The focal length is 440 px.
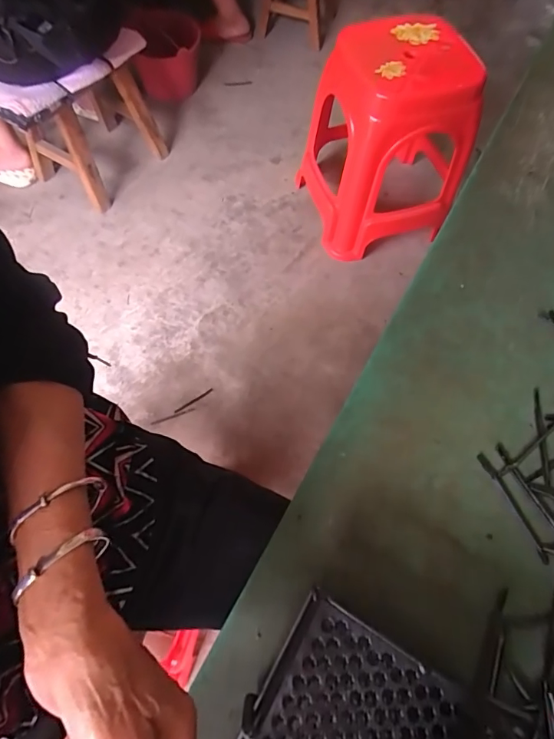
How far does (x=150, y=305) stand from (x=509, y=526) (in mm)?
997

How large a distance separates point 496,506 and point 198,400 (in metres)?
0.772

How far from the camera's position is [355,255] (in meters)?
1.231

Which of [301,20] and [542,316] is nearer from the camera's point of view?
[542,316]

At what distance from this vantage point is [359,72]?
926 millimetres

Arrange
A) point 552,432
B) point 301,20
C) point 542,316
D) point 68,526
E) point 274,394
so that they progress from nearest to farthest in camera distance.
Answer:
point 68,526 → point 552,432 → point 542,316 → point 274,394 → point 301,20

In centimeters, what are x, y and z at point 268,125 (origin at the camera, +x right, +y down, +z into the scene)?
(-3.2, -87.7, 149.6)

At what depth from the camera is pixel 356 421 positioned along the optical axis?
45.9 cm

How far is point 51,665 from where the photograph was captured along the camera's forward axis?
0.794 ft

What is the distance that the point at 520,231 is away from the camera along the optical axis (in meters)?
0.552

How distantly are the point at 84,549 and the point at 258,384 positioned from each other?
846 millimetres

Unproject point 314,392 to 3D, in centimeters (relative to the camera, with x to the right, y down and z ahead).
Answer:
(9.3, 5.2, 110.0)

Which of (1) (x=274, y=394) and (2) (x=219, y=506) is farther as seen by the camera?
(1) (x=274, y=394)

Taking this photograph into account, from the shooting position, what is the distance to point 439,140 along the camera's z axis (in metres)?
1.025

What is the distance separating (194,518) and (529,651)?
1.047 ft

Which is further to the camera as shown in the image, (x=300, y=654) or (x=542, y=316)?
(x=542, y=316)

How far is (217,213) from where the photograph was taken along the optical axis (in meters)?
1.309

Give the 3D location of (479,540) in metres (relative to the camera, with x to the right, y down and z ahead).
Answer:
(0.190, 0.158, 0.426)

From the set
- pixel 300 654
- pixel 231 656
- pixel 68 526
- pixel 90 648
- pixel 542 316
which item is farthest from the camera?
pixel 542 316

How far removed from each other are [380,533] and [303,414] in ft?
2.167

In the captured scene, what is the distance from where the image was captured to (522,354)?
48.9 cm

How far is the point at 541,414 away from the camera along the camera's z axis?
18.40 inches

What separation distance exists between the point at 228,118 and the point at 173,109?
8.23 inches
